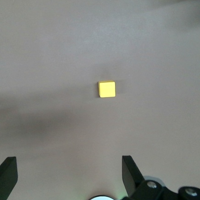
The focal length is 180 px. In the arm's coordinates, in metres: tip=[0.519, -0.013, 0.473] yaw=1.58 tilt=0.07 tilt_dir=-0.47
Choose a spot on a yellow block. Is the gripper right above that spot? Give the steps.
Yellow block: pixel (106, 88)
Spot straight below the gripper: (81, 87)
Offset right in the image ≈ 0.085 m
Offset up in the image ≈ -0.001 m
Image right, in the arm's axes = (cos(yaw), sin(yaw)) = (cos(1.58), sin(1.58)) = (-0.009, 1.000)
Image up, in the arm's axes = (-sin(yaw), cos(yaw)) = (-1.000, -0.009)
Move = offset right * image right + offset up * image up = 0.085 * (-0.009, 1.000) + (-0.001) * (-1.000, -0.009) = (0.000, 0.085) m
Target = tip + move = (0.519, -0.013) + (0.000, 0.085) = (0.519, 0.072) m
Distance to move = sqrt(0.000^2 + 0.085^2) = 0.085 m
Lined up (within 0.02 m)? 0.085 >= 0.02, so no
